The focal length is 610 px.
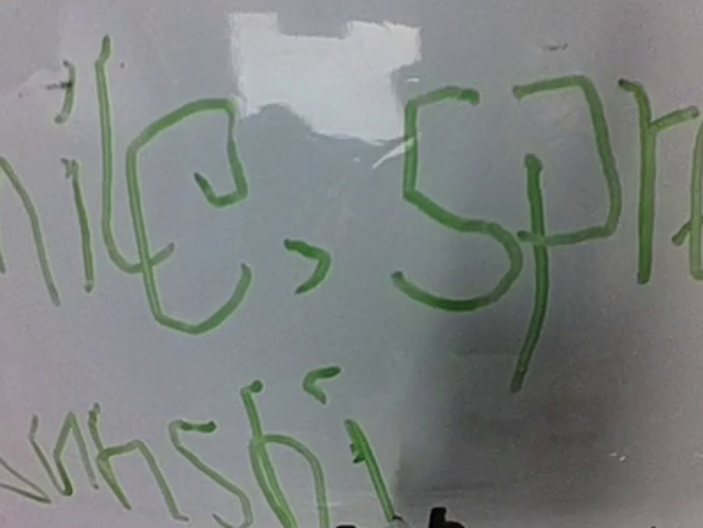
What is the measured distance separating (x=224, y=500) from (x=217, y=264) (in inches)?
2.72

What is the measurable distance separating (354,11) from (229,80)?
0.028 m

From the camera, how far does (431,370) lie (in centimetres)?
12.8

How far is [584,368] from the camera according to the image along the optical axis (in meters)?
0.122

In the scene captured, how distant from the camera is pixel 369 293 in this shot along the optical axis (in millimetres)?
124

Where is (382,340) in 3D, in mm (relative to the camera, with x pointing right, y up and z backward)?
(6, -16, -128)

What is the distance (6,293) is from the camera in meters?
0.144

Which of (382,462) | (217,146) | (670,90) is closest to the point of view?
(670,90)

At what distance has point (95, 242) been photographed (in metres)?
0.132

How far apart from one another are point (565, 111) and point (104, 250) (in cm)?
10.4

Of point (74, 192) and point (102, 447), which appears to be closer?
point (74, 192)

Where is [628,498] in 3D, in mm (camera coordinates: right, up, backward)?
(68, -59, -132)

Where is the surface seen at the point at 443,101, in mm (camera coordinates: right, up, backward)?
(17, 30, -108)

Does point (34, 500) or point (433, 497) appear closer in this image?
point (433, 497)

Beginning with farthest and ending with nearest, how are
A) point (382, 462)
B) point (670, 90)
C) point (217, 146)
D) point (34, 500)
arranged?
point (34, 500) → point (382, 462) → point (217, 146) → point (670, 90)

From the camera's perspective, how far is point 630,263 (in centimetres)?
11.2

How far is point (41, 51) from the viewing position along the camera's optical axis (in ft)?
0.387

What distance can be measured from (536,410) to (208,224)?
8.2cm

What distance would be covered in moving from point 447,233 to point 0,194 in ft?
0.354

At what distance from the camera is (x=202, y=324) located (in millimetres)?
135

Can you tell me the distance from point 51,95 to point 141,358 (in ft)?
0.214

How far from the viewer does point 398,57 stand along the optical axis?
0.106m
